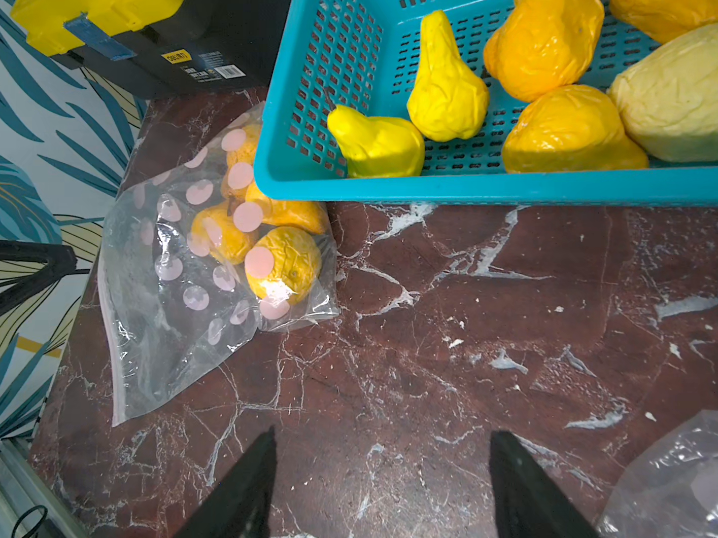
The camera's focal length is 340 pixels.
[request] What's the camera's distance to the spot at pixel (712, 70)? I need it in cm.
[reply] 15.8
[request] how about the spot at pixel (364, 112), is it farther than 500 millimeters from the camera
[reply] No
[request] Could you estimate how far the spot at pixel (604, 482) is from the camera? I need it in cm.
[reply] 20.6
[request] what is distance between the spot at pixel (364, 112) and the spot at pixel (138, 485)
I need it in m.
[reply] 0.468
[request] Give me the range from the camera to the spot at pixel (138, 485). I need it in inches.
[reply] 16.7
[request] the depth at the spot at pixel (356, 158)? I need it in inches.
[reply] 10.8
